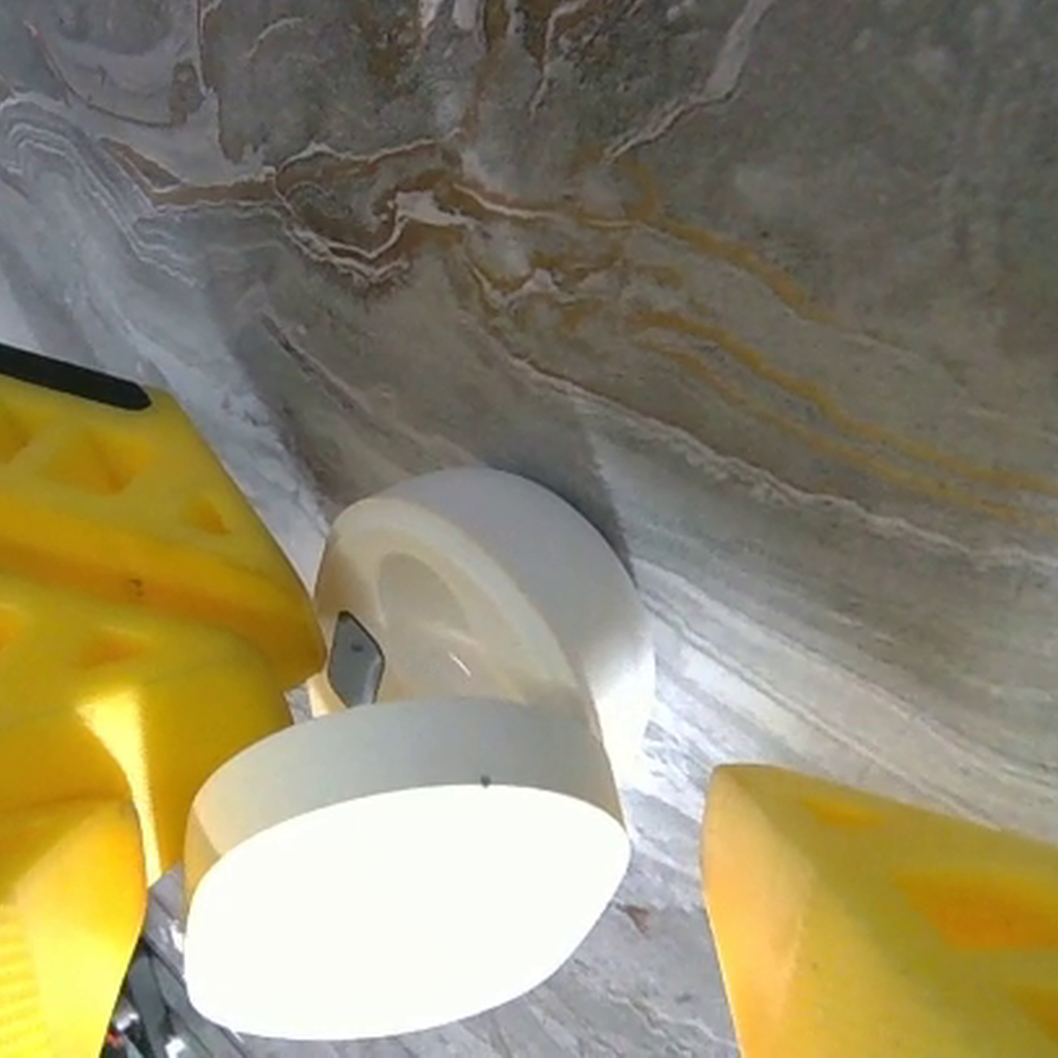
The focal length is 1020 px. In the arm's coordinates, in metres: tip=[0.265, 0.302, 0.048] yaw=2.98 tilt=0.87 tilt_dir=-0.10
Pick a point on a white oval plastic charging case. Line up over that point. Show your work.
White oval plastic charging case: at (401, 861)
Spot straight below the gripper: (412, 819)
Error right in the picture ≈ 0.006 m
Error up in the picture ≈ 0.005 m (measured parallel to the ground, though from here the point appears below the landing spot)
Picture right, in the arm's axes = (cos(yaw), sin(yaw)) = (cos(2.98), sin(2.98)) = (-0.987, 0.161)
Picture up, in the arm's axes = (-sin(yaw), cos(yaw)) = (-0.161, -0.987)
Move = error right · picture right + error up · picture up = 0.006 · (-0.987, 0.161) + 0.005 · (-0.161, -0.987) = (-0.007, -0.004) m
Goal = tip + move = (0.265, 0.302) + (-0.007, -0.004) = (0.258, 0.298) m
Length of the move = √((-0.007)² + (-0.004)²) = 0.008 m
Lined up already (within 0.02 m)? 0.008 < 0.02, so yes
